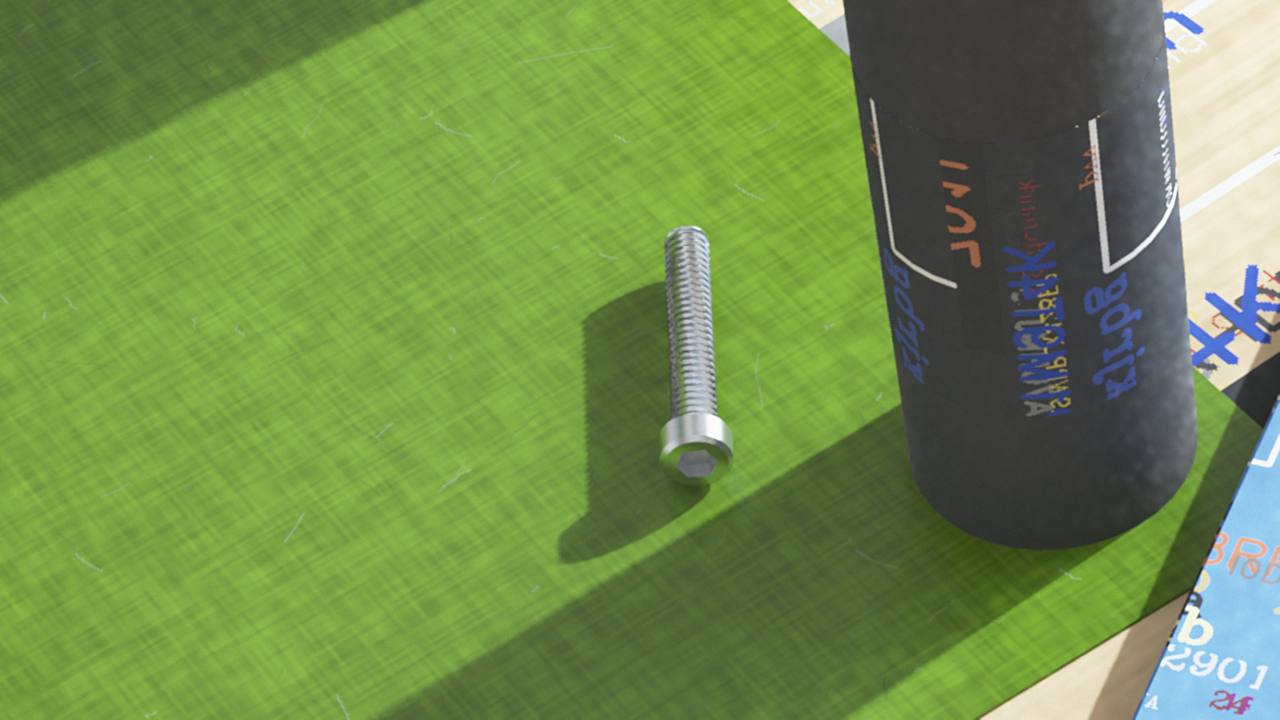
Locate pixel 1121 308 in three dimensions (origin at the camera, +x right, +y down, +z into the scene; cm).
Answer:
(9.4, -1.0, 91.7)

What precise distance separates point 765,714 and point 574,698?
0.04 metres

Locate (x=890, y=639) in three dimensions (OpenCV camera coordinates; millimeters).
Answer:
(50, 56, 950)

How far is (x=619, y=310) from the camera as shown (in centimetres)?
102.5

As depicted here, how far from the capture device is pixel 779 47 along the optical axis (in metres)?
1.08

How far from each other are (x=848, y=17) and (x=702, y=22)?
0.20 metres

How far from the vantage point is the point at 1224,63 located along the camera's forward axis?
1054 mm

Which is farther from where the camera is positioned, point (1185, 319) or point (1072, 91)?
point (1185, 319)

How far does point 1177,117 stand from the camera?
1.04m

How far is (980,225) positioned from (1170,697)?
100 mm

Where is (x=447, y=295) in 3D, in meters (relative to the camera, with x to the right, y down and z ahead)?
(-0.042, -0.014, 1.036)

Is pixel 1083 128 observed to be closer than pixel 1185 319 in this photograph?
Yes

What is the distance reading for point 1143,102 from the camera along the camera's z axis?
0.89m

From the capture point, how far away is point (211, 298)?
1.05m

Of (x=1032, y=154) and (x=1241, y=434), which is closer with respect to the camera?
(x=1032, y=154)

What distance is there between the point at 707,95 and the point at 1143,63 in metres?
0.20

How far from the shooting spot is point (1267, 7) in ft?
3.49

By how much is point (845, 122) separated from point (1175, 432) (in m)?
0.14

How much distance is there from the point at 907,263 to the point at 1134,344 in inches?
1.91

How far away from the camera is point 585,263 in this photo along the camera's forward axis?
1.04m

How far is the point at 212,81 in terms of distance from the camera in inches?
43.14
